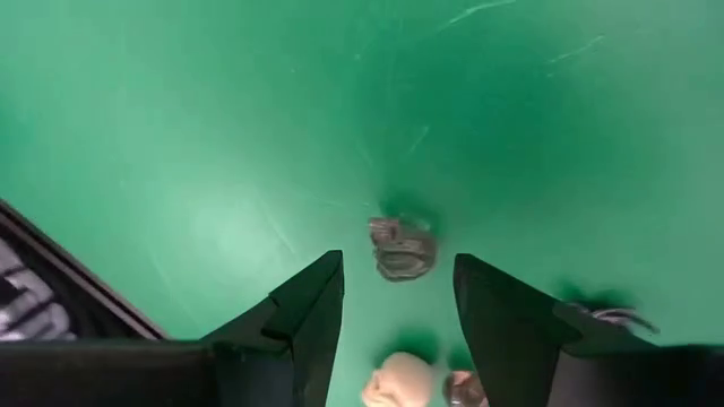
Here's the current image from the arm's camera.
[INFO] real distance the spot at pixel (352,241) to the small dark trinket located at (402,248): 0.025 m
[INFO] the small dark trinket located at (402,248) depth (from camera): 0.115 m
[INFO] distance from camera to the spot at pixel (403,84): 0.106 m
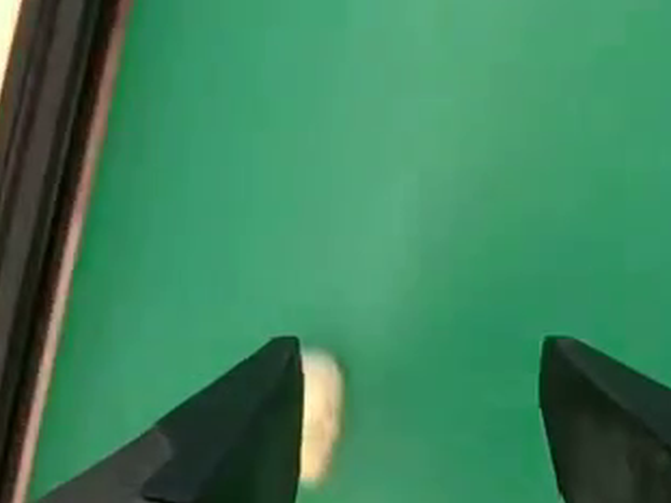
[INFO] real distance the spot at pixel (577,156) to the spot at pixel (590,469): 0.124 m
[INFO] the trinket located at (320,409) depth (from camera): 0.190 m
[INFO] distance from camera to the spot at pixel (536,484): 0.183 m
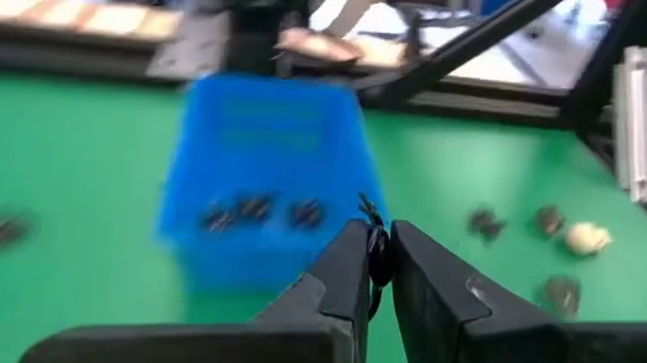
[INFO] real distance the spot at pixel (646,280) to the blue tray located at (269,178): 0.292 m
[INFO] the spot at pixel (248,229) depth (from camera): 0.265 m
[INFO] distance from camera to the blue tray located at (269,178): 0.301 m
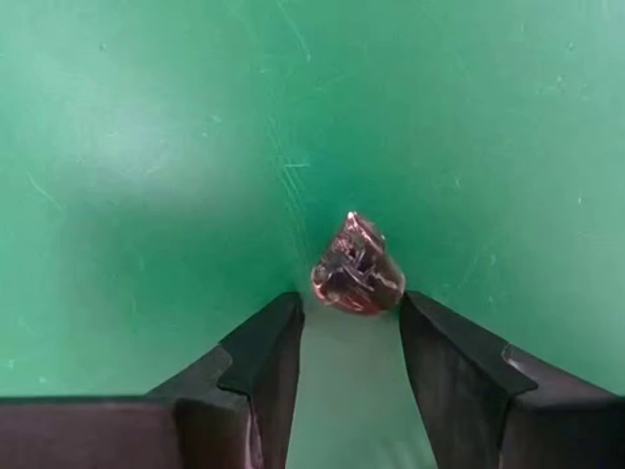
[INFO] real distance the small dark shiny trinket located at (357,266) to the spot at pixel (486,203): 0.036 m
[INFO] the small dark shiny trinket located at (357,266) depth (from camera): 0.098 m
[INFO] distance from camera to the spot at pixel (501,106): 0.099 m
